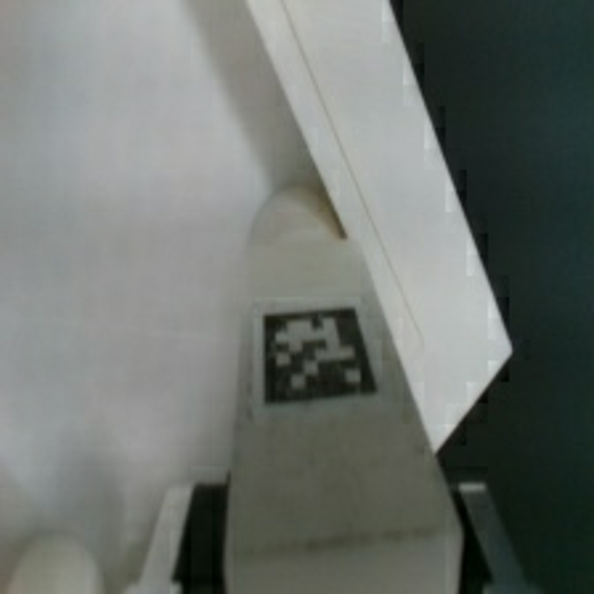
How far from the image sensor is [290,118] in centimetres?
13.1

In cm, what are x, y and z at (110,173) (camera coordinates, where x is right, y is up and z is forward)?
(-5.9, 2.1, 13.0)

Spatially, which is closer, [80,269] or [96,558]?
[80,269]

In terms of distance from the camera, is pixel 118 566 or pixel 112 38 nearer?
pixel 112 38

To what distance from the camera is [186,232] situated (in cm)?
13.6

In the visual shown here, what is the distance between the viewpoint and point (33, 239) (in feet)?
0.43

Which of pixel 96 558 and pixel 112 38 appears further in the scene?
pixel 96 558

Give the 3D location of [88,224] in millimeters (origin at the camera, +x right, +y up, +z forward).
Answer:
(-67, 12, 133)

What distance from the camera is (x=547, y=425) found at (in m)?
0.17

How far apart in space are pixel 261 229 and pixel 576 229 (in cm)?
11.3

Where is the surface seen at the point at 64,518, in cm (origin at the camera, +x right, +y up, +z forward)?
(-8.7, -4.7, 15.4)

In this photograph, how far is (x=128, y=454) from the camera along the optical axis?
0.496 feet

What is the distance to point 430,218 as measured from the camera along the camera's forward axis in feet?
0.39

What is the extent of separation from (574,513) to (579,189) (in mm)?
82

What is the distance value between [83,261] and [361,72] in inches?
3.68

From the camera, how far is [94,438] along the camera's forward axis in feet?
0.49

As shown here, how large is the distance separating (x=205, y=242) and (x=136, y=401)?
0.04 metres

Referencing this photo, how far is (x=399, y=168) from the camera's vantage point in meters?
0.11

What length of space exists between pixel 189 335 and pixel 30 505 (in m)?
0.07

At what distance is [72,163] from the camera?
0.13m

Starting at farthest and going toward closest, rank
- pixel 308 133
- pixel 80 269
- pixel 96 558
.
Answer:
pixel 96 558 → pixel 80 269 → pixel 308 133

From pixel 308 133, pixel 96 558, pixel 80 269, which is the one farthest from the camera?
pixel 96 558

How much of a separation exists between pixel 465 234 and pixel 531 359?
6.3 centimetres
